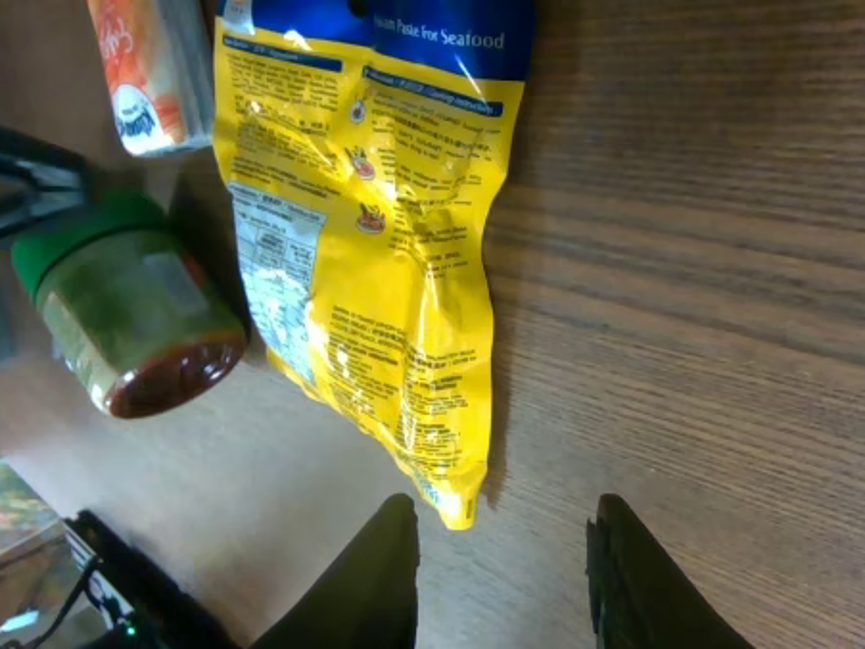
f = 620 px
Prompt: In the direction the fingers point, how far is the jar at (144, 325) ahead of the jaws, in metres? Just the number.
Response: 0.156

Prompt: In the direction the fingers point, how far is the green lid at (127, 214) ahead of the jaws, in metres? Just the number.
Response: 0.194

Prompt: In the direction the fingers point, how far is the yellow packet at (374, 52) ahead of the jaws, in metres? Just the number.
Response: 0.114

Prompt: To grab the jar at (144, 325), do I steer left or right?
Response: left

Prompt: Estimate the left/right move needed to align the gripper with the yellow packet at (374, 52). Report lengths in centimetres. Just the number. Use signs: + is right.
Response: -3.4

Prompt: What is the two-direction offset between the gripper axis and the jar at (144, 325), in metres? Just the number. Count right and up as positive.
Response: (-0.146, -0.045)

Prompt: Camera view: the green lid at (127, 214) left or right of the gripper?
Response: left

